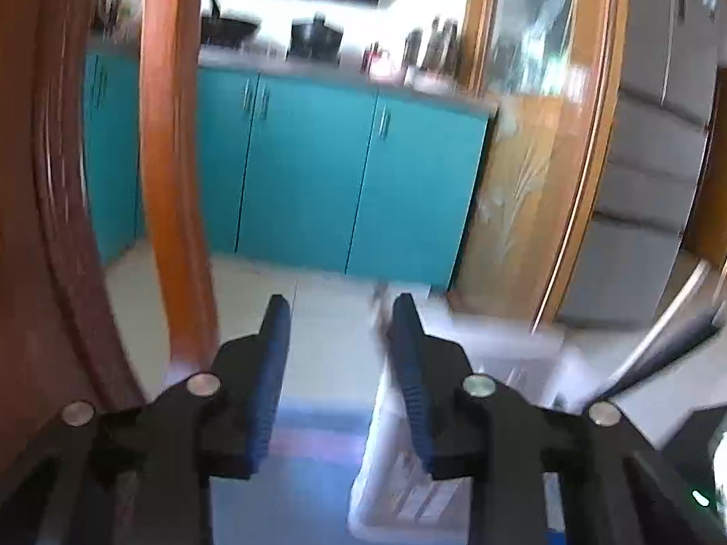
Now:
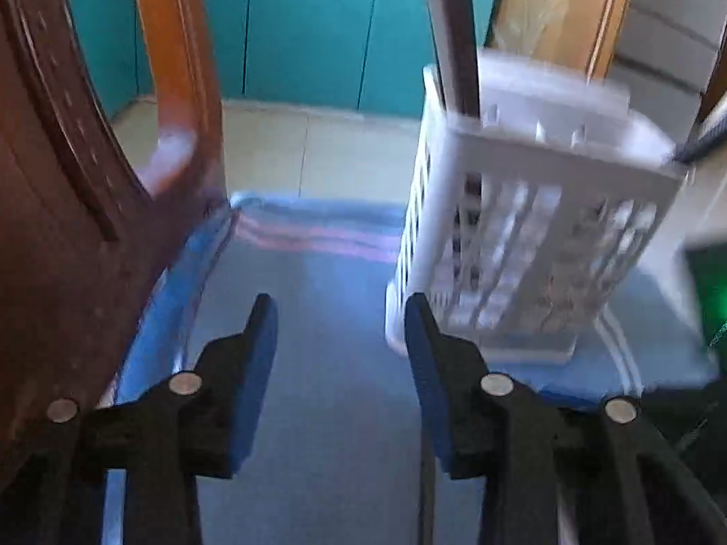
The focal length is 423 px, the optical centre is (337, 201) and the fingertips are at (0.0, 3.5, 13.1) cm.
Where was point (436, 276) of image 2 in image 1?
[391, 477]
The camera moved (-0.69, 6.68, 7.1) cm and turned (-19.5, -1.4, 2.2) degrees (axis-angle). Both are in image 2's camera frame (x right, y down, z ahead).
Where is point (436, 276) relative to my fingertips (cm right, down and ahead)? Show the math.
In image 1: (391, 477)
Lens distortion: too large to triangulate
Depth ≈ 21.5 cm
Right of the camera ≈ 5.2 cm
Down from the camera ≈ 3.9 cm
From the fingertips = (right, down, depth) − fingertips = (5.2, 3.9, 21.5) − (0.0, 3.5, 13.1) = (5.2, 0.4, 8.4) cm
Between the fingers? no
